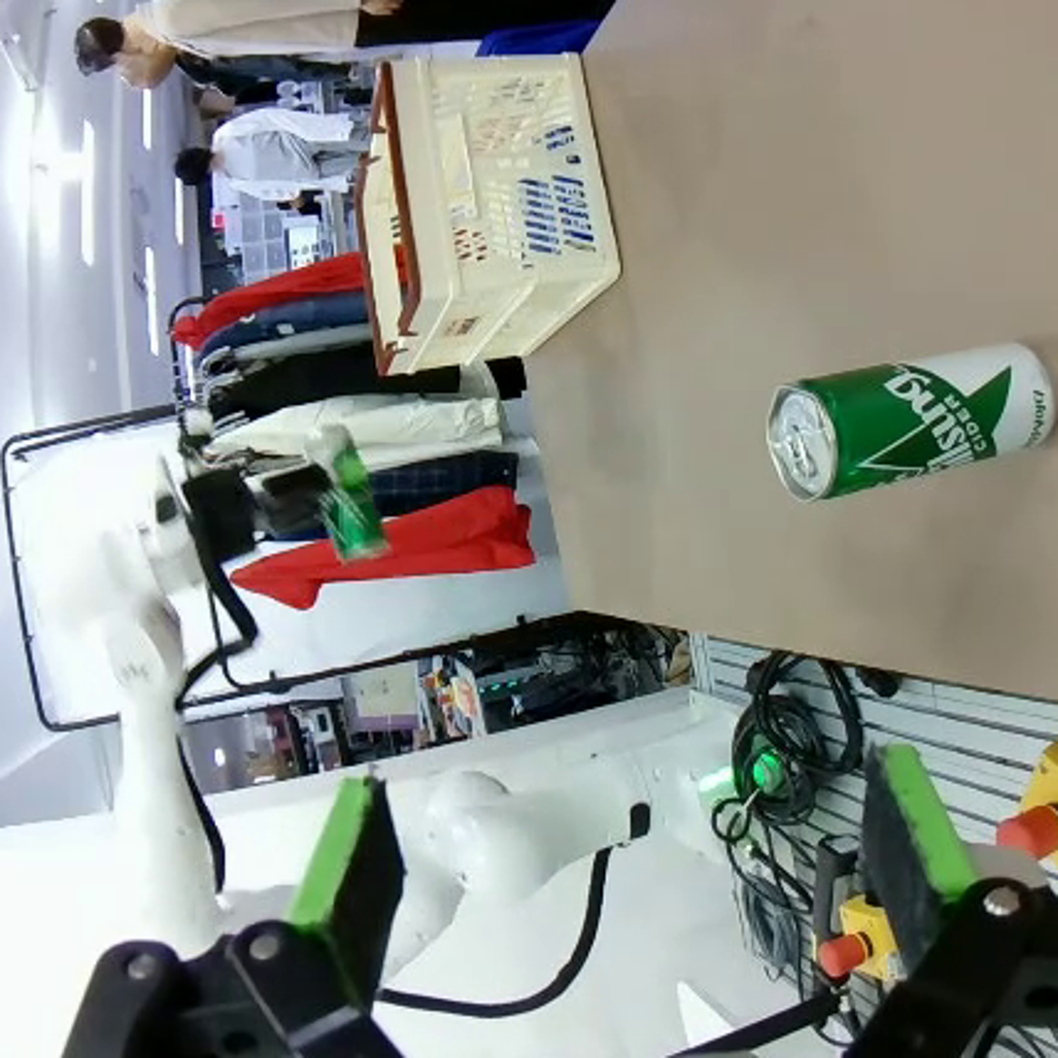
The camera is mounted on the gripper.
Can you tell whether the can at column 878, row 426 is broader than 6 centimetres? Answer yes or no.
no

